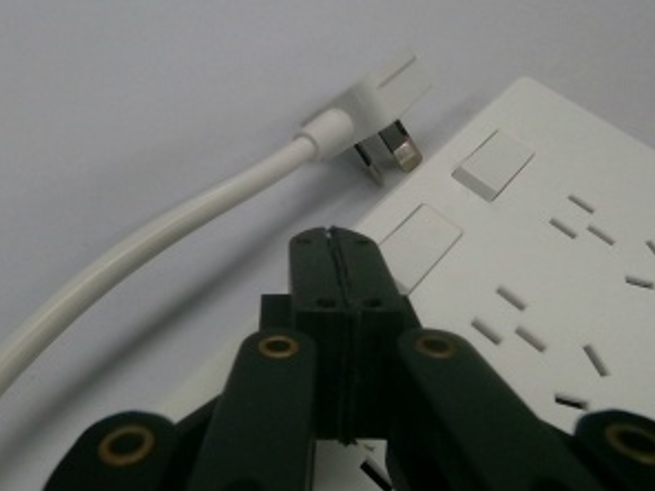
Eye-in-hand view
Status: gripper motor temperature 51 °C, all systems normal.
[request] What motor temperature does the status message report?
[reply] The reported motor temperature is 51 °C.
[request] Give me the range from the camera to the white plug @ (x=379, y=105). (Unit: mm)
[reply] approximately 145 millimeters
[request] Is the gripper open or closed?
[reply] The gripper is closed, with its two fingers pressed together.
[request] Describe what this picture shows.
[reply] A black gripper is held over a white power strip with switches and sockets, and a white plug on a thick cable lies beside it on a pale surface.
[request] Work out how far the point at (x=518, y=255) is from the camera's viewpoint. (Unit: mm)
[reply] approximately 135 millimeters
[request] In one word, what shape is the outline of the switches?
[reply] Rectangular
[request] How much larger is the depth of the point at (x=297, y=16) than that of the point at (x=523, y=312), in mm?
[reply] approximately 93 millimeters
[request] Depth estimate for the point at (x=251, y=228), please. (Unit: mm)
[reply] approximately 153 millimeters
